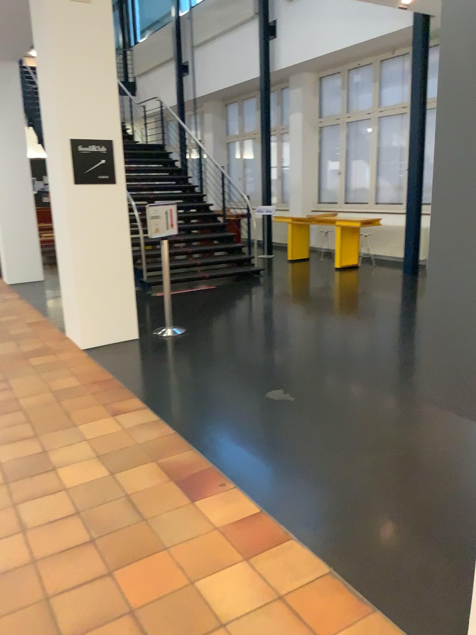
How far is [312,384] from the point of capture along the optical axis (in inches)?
162

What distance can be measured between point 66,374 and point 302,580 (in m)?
2.99

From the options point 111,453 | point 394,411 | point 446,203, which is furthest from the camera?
point 394,411

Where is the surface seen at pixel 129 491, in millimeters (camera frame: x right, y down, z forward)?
(-558, 932, 2719)

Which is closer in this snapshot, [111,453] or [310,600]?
[310,600]

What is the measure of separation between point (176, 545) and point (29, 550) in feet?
2.10

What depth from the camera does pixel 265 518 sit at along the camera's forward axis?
246cm

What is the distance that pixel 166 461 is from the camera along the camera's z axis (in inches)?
119

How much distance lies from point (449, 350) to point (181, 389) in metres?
2.89

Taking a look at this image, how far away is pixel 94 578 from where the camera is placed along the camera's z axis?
212 cm

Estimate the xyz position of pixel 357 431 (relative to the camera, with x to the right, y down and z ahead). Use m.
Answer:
(0.75, 0.76, 3.31)

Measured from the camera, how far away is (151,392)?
13.5 feet

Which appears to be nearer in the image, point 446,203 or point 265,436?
point 446,203

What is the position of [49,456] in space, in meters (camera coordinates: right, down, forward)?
(-1.11, 0.86, 3.11)

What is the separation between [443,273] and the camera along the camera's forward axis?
1.45m

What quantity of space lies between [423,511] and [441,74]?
194cm

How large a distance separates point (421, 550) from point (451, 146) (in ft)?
5.52

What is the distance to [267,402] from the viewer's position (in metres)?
3.82

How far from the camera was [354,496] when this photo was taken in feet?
8.59

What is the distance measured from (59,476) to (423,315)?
2.23 metres

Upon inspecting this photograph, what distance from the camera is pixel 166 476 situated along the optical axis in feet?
9.36

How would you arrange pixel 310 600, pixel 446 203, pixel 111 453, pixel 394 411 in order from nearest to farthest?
pixel 446 203 < pixel 310 600 < pixel 111 453 < pixel 394 411
